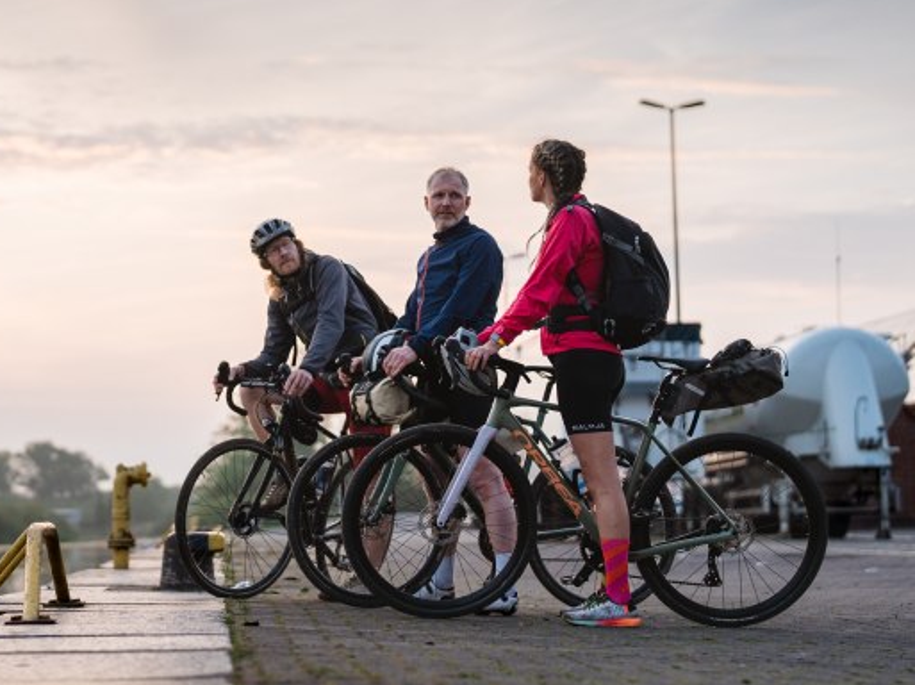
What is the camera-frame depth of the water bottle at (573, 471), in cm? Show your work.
Edges: (562, 441), (583, 495)
True size across the line of sight ≈ 27.8 cm
Apparent size = sqrt((583 - 562)^2 + (495 - 441)^2) = 58 px
Focal length ≈ 1600 px
Depth = focal length * true size / apparent size = 1600 * 27.8 / 58 = 766.9 cm
